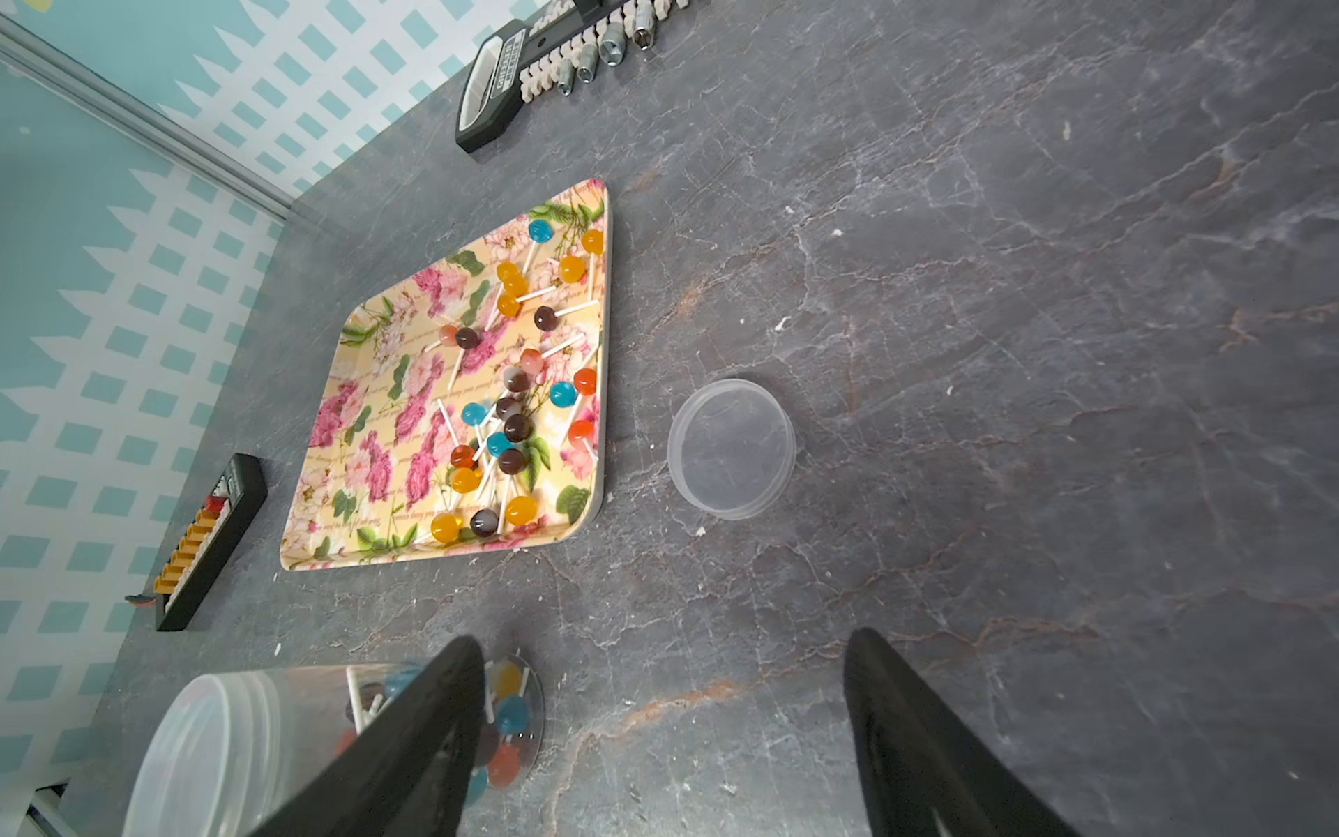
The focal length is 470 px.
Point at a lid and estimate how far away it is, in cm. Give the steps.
Pixel: (732, 434)
Opposite edges: (701, 507), (762, 387)
Size in pixels = √((762 - 701)² + (507 - 387)²) = 135 px
Real size ≈ 5.5 cm
Distance = focal length · real size / size in pixels = 470 · 5.5 / 135 = 19.1 cm
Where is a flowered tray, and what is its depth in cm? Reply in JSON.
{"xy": [374, 483], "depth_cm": 33.9}
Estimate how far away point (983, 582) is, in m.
0.15
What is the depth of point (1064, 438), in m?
0.15
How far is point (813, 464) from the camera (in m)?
0.19
